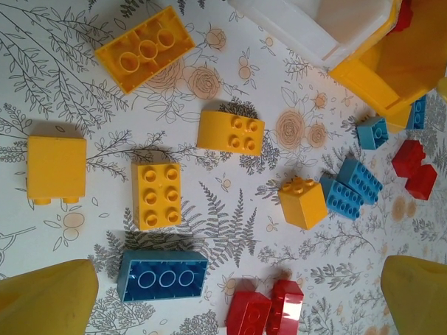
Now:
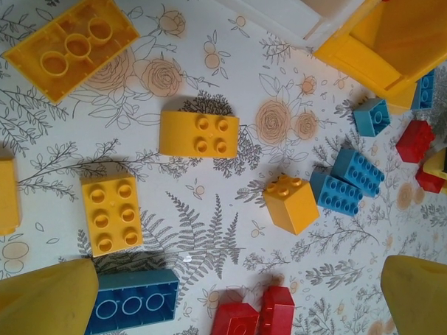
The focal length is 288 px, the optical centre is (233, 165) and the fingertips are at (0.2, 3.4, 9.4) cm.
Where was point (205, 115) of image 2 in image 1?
[239, 116]
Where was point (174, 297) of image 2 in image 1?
[202, 276]
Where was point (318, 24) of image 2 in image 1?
[335, 48]
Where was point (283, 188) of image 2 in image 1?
[298, 187]
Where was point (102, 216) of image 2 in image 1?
[152, 194]
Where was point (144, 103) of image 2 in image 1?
[189, 103]
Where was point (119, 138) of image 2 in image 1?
[166, 131]
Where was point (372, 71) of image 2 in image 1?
[375, 92]
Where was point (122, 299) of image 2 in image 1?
[160, 272]
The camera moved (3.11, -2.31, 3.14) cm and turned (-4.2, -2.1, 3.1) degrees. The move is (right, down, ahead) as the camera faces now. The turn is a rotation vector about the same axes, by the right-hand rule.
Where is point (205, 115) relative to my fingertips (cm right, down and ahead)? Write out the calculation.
In image 1: (239, 116)
Lens distortion: small
Without the rotation = (239, 116) rotated by (4.2, 2.1, -3.1) degrees = (246, 93)
Shift in x = 246 − 205 = 41 px
Pixels from centre = 246 − 233 = 13 px
Depth = (focal length × move right − pixels from centre × move ahead) / shift = (288 × 3.11 − 13 × 3.14) / 41 = (895.68 − 40.82) / 41 = 854.86 / 41 = 20.9 cm
Right of the camera = (x − centre x) × depth / focal length = (205 − 233) × 20.9 / 288 = -2.0 cm
Down from the camera = (y − centre y) × depth / focal length = (115 − 165) × 20.9 / 288 = -3.6 cm
From the fingertips = (right, down, depth) − fingertips = (-2.0, -3.6, 20.9) − (0.2, 3.4, 9.4) = (-2.2, -7.0, 11.5) cm
Would closing now pinch that exact spot? no
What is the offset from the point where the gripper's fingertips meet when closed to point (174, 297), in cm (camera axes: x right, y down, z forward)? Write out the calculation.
In image 1: (202, 276)
Lens distortion: small
Without the rotation = (202, 276) rotated by (4.2, 2.1, -3.1) degrees = (219, 253)
Shift in x = 219 − 174 = 45 px
Pixels from centre = 219 − 233 = -14 px
Depth = (focal length × move right − pixels from centre × move ahead) / shift = (288 × 3.11 − (-14) × 3.14) / 45 = (895.68 − (-43.96)) / 45 = 939.64 / 45 = 20.9 cm
Right of the camera = (x − centre x) × depth / focal length = (174 − 233) × 20.9 / 288 = -4.3 cm
Down from the camera = (y − centre y) × depth / focal length = (297 − 165) × 20.9 / 288 = 9.6 cm
From the fingertips = (right, down, depth) − fingertips = (-4.3, 9.6, 20.9) − (0.2, 3.4, 9.4) = (-4.5, 6.2, 11.5) cm
Would closing now pinch that exact spot? no
